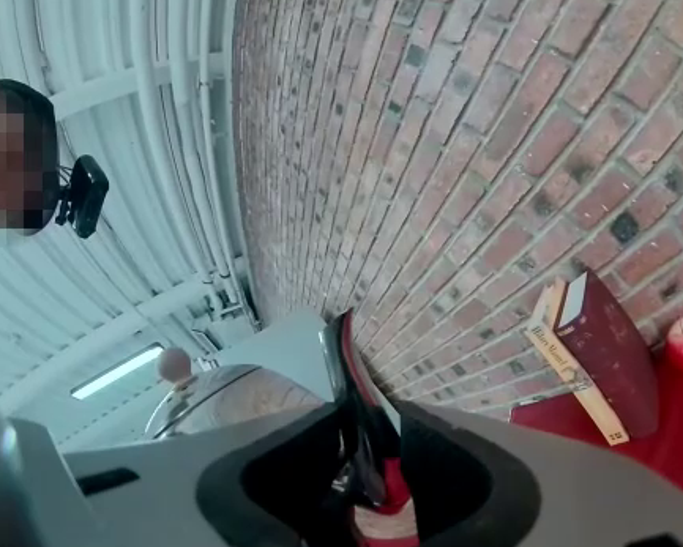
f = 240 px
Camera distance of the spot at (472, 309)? 49.3 cm
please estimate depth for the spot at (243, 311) 270.9 cm
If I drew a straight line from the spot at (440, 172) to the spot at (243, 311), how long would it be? 272.3 cm
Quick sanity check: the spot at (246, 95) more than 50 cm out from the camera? yes
